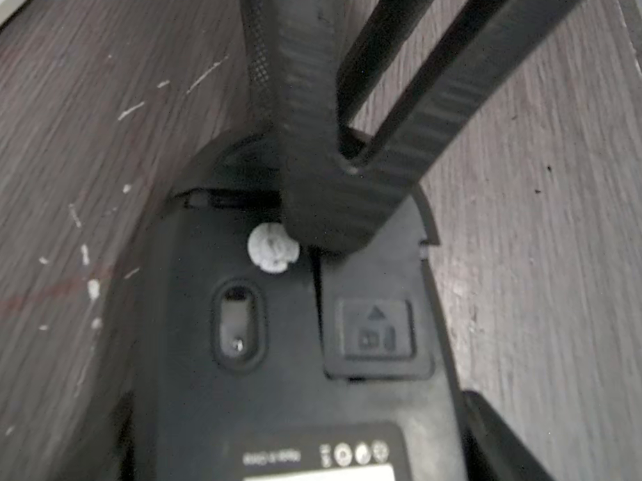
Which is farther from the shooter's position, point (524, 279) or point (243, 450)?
point (524, 279)

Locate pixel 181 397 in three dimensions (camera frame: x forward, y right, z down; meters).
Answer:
(0.075, -0.021, 0.022)

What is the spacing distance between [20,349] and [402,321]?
8.3 centimetres

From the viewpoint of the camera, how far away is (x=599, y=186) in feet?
0.50

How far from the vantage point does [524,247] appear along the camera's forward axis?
0.14 m

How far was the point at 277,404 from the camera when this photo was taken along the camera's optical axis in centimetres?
7.7

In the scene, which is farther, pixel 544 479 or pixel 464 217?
pixel 464 217

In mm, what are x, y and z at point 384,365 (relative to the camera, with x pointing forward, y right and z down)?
(82, 10, 18)

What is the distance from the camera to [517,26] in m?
0.07

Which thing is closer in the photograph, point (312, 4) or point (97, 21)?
point (312, 4)

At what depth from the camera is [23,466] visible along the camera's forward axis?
0.10 m

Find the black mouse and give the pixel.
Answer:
[284, 334]

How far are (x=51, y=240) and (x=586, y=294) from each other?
0.14 metres

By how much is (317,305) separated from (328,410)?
0.053 ft

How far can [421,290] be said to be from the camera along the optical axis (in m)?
0.09

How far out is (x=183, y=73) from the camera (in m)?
0.14

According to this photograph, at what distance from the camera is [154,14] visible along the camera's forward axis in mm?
150
